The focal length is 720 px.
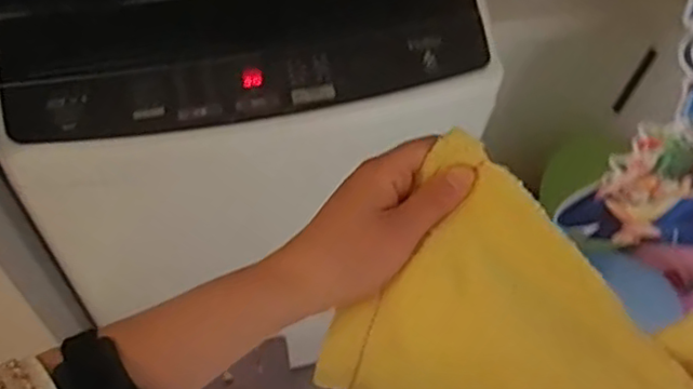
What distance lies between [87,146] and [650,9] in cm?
86.7

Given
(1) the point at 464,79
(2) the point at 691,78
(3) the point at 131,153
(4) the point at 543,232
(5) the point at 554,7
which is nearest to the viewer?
(4) the point at 543,232

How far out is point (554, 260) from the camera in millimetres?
367

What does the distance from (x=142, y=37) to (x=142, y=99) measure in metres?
0.08

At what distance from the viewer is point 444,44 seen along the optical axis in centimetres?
77.4

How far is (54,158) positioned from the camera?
0.69 m

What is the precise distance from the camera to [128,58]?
0.74 m

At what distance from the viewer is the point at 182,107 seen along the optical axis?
2.346 ft

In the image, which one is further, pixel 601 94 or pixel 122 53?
pixel 601 94

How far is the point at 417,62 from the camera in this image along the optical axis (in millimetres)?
766

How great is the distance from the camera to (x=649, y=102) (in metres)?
1.31

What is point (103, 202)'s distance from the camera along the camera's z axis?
742 mm

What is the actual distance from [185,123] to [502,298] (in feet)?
1.44

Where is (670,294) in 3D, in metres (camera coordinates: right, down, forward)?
(0.555, 0.175, 1.296)

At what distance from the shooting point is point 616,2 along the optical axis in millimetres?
1124

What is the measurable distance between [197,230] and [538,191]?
0.81 m

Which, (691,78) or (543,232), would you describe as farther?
(691,78)

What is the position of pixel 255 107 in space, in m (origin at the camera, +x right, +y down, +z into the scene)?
(-0.092, -0.086, 0.716)

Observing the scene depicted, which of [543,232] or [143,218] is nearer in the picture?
[543,232]

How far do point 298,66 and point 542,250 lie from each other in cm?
43.9

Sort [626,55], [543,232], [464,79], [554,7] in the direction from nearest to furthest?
1. [543,232]
2. [464,79]
3. [554,7]
4. [626,55]

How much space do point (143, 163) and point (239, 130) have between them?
0.344 feet

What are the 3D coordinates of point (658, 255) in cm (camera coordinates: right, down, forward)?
(53.7, 10.8, 130.3)
